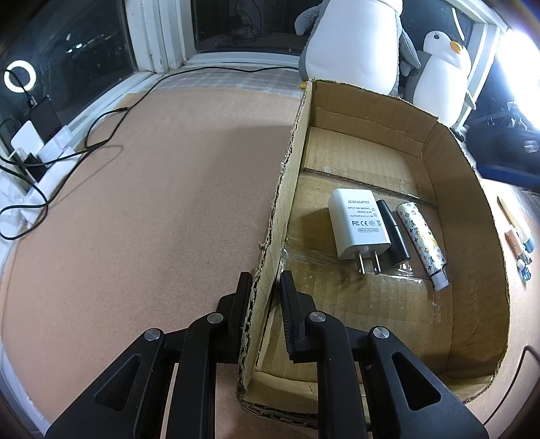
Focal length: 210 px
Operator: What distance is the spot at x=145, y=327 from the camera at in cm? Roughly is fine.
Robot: Roughly 11 centimetres from the viewpoint.
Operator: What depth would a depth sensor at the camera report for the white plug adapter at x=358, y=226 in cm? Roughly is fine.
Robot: 13 centimetres or so.
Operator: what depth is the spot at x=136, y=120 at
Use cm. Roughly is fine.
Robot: It's about 25 centimetres away.
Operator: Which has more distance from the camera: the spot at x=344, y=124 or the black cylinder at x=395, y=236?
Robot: That's the spot at x=344, y=124.
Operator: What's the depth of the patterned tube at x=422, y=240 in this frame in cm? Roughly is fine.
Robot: Depth: 13 centimetres.
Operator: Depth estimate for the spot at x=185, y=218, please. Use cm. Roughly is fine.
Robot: 16 centimetres.
